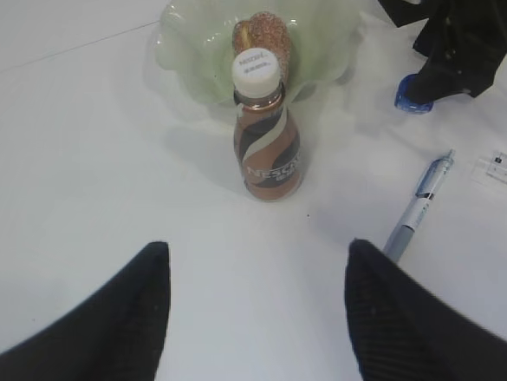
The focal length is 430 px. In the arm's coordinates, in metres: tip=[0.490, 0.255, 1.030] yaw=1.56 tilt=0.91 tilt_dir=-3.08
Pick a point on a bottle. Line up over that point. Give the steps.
Bottle: at (267, 142)
Going straight down, the gripper lands at: (284, 364)
Error right in the picture ≈ -0.006 m
Error up in the picture ≈ 0.143 m
Picture right, in the arm's axes = (cos(yaw), sin(yaw)) = (cos(1.56), sin(1.56)) = (0.011, 1.000)
Picture up, in the arm's axes = (-sin(yaw), cos(yaw)) = (-1.000, 0.011)
Move = error right * picture right + error up * picture up = -0.006 * (0.011, 1.000) + 0.143 * (-1.000, 0.011) = (-0.143, -0.004) m
Goal = tip + move = (0.490, 0.255) + (-0.143, -0.004) = (0.347, 0.251) m
Distance to move = sqrt((-0.143)^2 + (-0.004)^2) = 0.143 m
Lined up before moving (within 0.02 m)? 0.143 >= 0.02, so no
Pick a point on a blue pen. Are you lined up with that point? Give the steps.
Blue pen: at (434, 177)
Going straight down, the gripper lands at: (284, 364)
Error right in the picture ≈ 0.142 m
Error up in the picture ≈ 0.154 m
Picture right, in the arm's axes = (cos(yaw), sin(yaw)) = (cos(1.56), sin(1.56)) = (0.011, 1.000)
Picture up, in the arm's axes = (-sin(yaw), cos(yaw)) = (-1.000, 0.011)
Move = error right * picture right + error up * picture up = 0.142 * (0.011, 1.000) + 0.154 * (-1.000, 0.011) = (-0.152, 0.144) m
Goal = tip + move = (0.490, 0.255) + (-0.152, 0.144) = (0.338, 0.399) m
Distance to move = sqrt((-0.152)^2 + 0.144^2) = 0.209 m
Lined up (within 0.02 m)? 0.209 >= 0.02, so no
